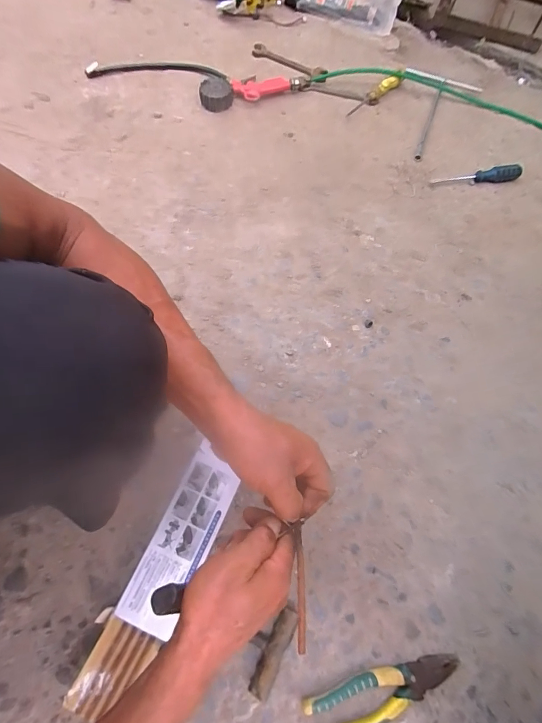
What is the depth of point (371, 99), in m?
0.843
